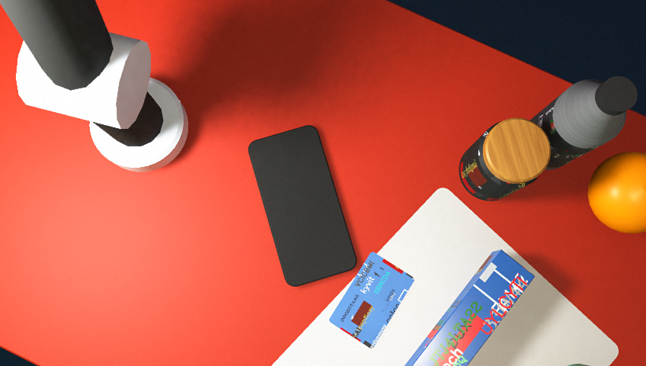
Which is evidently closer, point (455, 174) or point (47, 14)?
point (47, 14)

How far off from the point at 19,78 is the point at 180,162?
0.236m

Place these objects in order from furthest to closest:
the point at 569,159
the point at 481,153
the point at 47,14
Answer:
the point at 569,159
the point at 481,153
the point at 47,14

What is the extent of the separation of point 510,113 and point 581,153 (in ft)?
0.378

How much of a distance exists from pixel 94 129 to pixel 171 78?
0.334 ft

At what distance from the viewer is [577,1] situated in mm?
1595

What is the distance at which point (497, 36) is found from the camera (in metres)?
1.580

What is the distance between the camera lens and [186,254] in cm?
74.7

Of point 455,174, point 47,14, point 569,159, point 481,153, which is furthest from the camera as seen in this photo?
point 455,174

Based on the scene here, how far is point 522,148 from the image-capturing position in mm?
645

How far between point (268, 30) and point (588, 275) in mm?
433

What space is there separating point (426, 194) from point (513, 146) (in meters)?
0.137

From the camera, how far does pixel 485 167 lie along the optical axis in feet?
2.163

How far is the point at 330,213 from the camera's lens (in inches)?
29.37

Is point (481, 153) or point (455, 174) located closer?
point (481, 153)

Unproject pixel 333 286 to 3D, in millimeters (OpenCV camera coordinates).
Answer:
(11, 108, 742)

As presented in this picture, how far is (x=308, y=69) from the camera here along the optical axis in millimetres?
779

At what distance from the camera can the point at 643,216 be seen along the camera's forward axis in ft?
2.254

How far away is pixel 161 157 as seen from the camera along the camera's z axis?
73.0 cm

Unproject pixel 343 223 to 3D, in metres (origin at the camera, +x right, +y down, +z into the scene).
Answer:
(0.021, 0.043, 0.744)

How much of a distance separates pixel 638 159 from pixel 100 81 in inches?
19.92

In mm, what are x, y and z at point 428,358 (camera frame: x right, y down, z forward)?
(103, 171, 693)
